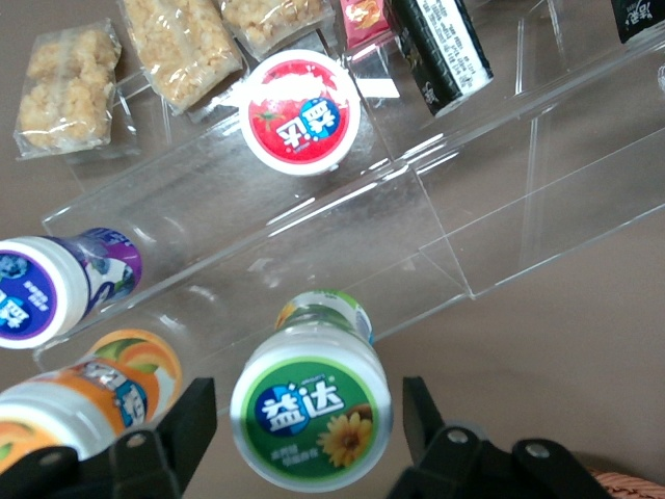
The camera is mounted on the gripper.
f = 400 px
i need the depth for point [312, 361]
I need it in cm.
12.7 centimeters.
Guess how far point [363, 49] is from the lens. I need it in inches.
10.9 inches.
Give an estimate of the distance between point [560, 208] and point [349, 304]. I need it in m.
0.248 meters.
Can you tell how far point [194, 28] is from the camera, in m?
0.291 meters.
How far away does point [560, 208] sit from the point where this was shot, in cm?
34.7 centimeters.
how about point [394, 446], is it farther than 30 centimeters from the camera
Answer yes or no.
Yes.
